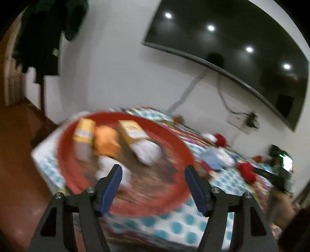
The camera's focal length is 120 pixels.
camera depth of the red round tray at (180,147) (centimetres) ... 34.7
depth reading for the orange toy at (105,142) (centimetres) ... 22.7
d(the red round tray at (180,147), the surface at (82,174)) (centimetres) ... 27.0
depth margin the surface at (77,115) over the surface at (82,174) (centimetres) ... 41.2
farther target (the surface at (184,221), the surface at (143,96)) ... surface at (143,96)
